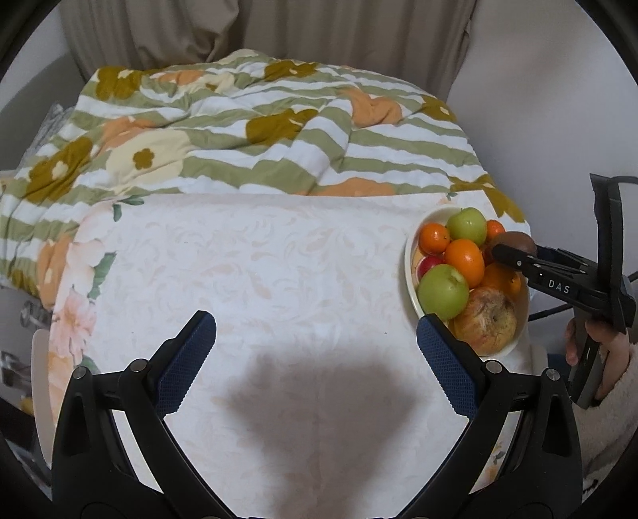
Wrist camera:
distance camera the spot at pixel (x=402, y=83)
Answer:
94.3 cm.
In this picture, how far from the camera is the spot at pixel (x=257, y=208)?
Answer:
Depth: 28.8 cm.
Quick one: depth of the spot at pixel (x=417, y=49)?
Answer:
About 92.3 cm.
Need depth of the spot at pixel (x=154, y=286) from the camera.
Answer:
22.5 cm from the camera.
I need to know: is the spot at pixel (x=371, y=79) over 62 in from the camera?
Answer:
no
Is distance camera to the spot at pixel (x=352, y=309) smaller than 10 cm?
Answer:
no
